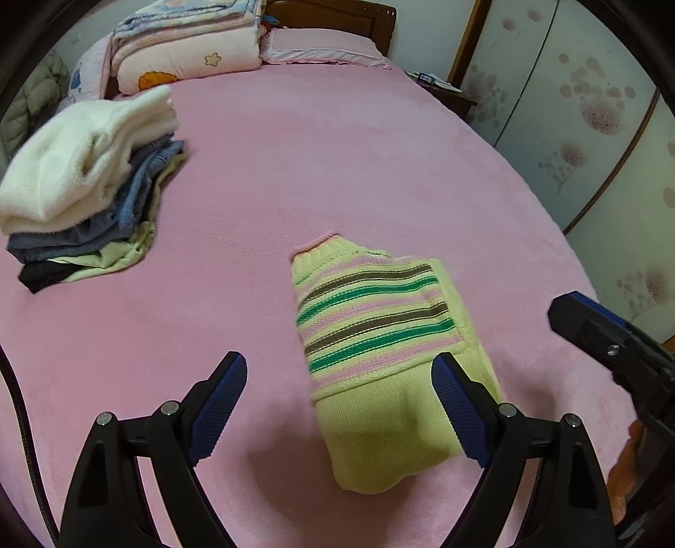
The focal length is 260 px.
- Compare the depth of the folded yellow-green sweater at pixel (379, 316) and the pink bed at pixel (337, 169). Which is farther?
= pink bed
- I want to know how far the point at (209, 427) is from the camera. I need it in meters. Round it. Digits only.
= 0.07
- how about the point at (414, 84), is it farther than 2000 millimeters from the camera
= no
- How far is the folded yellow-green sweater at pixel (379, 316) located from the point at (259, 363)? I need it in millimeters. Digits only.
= 110
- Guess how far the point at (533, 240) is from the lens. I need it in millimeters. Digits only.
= 378
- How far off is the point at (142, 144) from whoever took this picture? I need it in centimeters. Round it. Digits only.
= 25
